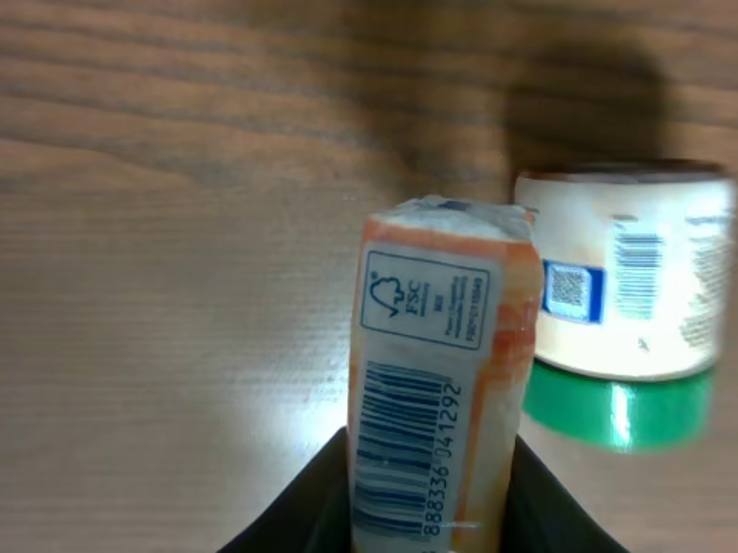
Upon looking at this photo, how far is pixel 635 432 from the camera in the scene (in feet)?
0.477

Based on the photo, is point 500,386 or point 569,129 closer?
point 500,386

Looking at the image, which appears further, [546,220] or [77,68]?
[77,68]

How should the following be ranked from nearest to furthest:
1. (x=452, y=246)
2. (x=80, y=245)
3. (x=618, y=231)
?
(x=452, y=246), (x=618, y=231), (x=80, y=245)

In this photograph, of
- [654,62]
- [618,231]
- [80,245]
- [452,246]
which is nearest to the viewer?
[452,246]

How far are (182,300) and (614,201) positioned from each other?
0.162 metres

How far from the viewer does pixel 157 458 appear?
0.734 ft

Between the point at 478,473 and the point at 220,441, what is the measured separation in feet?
0.586

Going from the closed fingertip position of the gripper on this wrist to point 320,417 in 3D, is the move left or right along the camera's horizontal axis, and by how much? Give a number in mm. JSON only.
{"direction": "left", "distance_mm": 29}

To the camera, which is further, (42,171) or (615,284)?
(42,171)

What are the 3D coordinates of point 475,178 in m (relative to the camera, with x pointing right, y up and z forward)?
(0.042, 0.038, 0.190)

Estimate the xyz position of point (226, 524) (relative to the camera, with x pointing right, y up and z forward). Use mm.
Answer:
(-63, -112, 232)

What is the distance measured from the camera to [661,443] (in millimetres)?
144

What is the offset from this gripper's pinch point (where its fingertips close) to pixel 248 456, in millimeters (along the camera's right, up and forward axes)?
(-61, -45, 128)

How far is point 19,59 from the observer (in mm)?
185

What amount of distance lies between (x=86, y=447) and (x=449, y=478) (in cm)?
20.8

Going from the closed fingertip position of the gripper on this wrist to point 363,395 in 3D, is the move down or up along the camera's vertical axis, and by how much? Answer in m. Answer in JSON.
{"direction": "up", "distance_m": 0.018}

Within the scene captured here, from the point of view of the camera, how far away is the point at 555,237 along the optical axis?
0.139 meters

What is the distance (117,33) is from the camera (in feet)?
0.595

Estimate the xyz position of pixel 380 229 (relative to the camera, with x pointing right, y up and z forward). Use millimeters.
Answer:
(2, 6, 66)

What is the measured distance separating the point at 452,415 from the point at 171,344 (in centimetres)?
17.1

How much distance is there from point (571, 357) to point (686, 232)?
0.048 metres

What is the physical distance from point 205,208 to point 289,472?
0.119m

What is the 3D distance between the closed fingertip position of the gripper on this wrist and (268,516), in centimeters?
3.9

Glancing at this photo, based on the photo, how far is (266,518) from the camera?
0.062 metres

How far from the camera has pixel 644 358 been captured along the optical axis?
0.440 feet

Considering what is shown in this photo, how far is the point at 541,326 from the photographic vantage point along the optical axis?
0.151 m
